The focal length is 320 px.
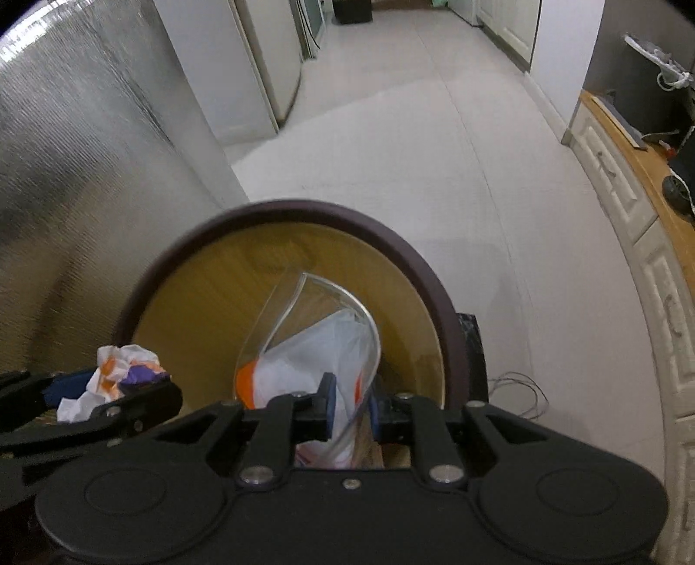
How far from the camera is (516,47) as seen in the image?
108.6cm

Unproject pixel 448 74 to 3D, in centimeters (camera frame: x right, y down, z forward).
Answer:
(42.6, -104.5, 117.2)

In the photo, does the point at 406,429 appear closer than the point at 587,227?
Yes

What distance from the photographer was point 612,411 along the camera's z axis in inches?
22.33

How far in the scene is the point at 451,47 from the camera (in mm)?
1317

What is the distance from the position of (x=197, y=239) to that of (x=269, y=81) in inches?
39.52

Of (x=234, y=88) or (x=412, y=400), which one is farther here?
(x=234, y=88)

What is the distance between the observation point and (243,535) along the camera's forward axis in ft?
0.127

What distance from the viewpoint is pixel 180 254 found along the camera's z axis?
0.730ft

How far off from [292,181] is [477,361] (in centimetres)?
80.0

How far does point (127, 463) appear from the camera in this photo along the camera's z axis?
5.0 centimetres

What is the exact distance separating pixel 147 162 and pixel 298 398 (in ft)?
1.097

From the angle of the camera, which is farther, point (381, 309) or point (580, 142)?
point (580, 142)

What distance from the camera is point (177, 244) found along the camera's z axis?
219 millimetres

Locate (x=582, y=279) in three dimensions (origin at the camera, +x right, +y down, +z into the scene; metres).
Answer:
(0.611, -0.060, 0.714)

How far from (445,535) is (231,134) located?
4.287 ft

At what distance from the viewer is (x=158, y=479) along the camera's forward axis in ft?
0.156

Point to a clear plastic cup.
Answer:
(321, 313)
